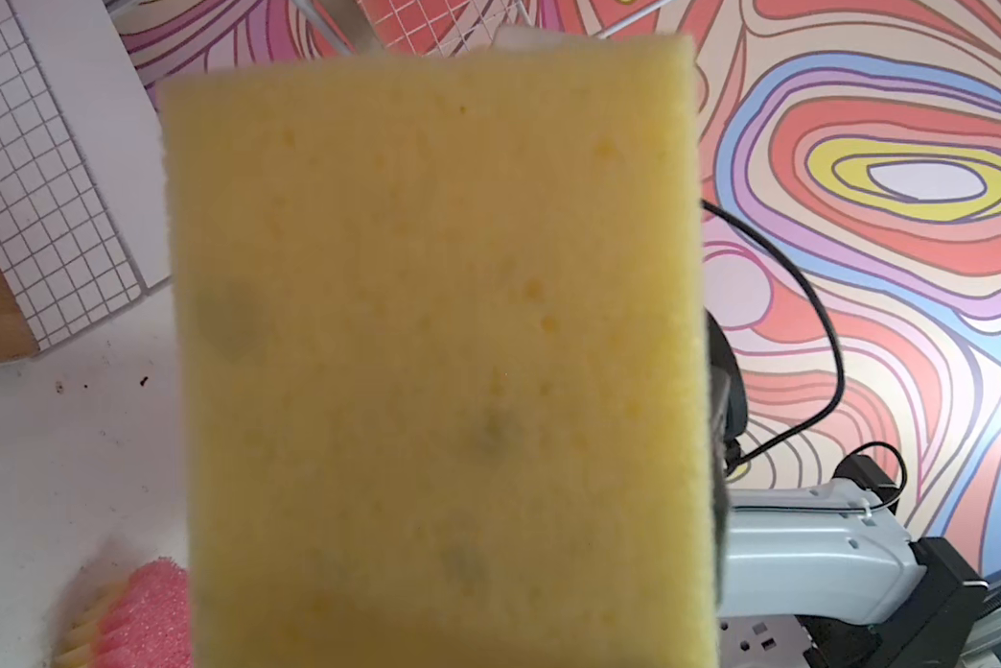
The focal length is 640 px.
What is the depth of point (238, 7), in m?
0.716
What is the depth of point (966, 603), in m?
0.342
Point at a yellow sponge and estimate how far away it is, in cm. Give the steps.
Location: (435, 227)
Opposite edges: (189, 515), (708, 484)
Apparent size = √((708 − 189)² + (515 − 484)²) = 520 px
Real size ≈ 6.2 cm
Distance from the camera = focal length × real size / apparent size = 640 × 6.2 / 520 = 7.6 cm
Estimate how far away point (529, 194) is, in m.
0.075
